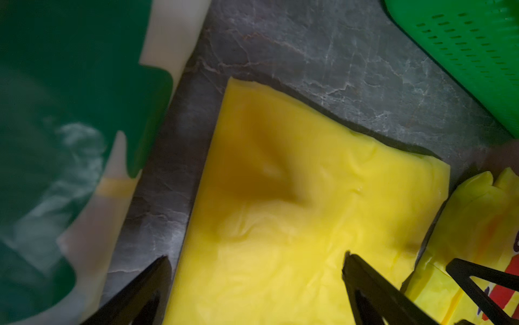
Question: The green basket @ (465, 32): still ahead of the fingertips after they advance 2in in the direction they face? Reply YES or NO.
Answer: YES.

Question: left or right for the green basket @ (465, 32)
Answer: To line up with the green basket @ (465, 32), the gripper must shift right.

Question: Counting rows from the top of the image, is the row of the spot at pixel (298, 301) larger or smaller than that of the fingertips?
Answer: The row number is larger for the spot at pixel (298, 301).

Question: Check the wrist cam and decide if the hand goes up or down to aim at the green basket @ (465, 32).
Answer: For pointing at the green basket @ (465, 32), the required shift in the wrist image is up.

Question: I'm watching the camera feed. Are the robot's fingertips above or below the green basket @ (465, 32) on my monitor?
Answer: In the image, the robot's fingertips are below the green basket @ (465, 32).

